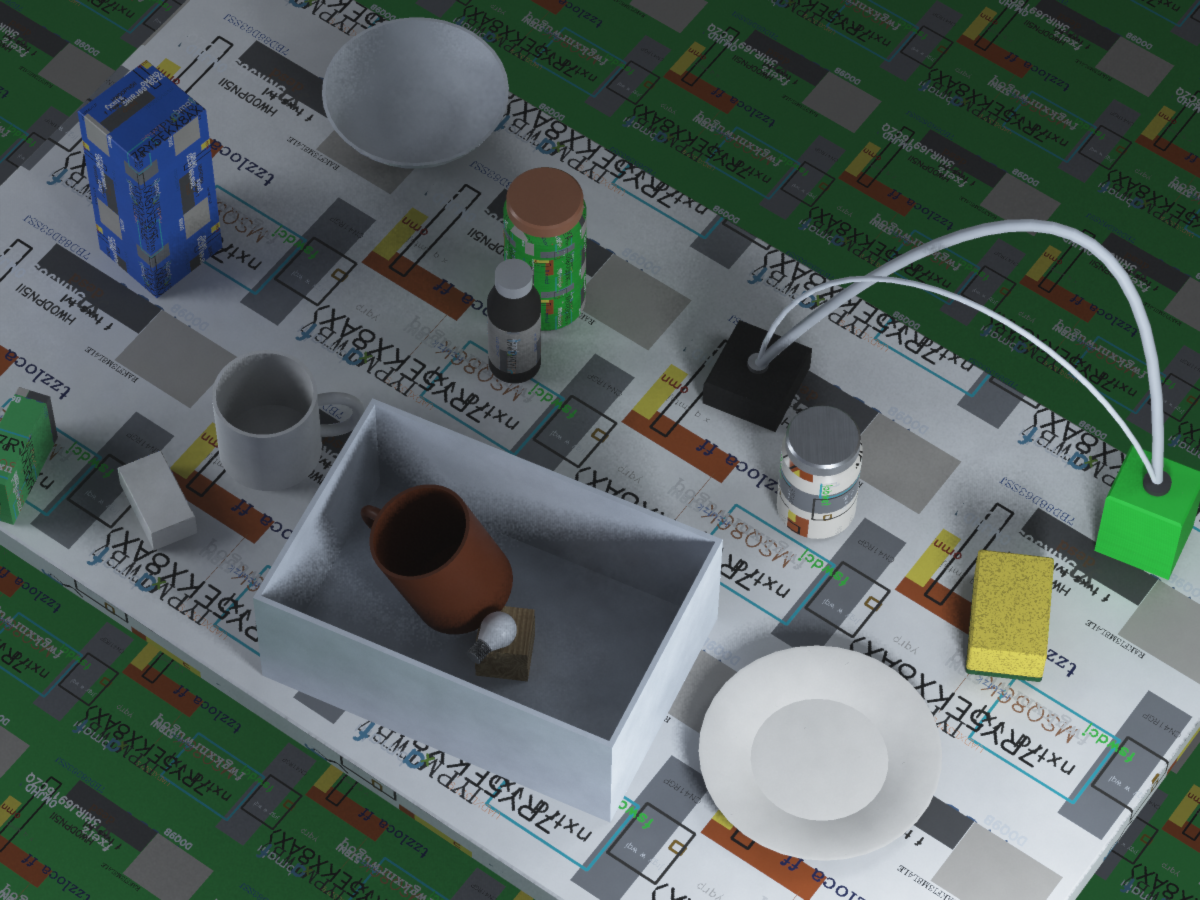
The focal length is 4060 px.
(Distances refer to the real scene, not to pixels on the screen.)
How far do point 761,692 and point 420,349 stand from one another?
42.6 centimetres

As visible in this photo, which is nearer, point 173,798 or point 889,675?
point 889,675

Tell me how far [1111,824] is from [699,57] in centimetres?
170.5

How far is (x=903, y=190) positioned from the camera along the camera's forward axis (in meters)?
4.523

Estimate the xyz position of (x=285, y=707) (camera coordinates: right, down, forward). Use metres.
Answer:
(-0.245, 0.200, 3.155)

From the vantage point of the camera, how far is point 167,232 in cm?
330.5

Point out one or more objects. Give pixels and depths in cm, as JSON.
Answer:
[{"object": "bowl", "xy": [415, 92], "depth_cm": 347.4}, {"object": "box", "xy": [157, 500], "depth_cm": 322.6}]

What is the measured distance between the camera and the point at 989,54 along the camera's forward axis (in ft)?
15.183

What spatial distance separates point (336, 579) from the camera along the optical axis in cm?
321.4

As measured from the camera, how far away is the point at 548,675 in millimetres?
3169

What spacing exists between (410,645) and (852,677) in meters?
0.347

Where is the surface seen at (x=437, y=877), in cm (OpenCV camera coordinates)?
(-16.3, 42.8, 406.0)

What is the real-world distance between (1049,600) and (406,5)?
5.625ft

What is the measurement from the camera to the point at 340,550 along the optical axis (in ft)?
10.588

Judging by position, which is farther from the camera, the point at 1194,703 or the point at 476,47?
the point at 476,47

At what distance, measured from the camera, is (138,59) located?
3496mm

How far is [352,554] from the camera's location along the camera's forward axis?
3227 millimetres
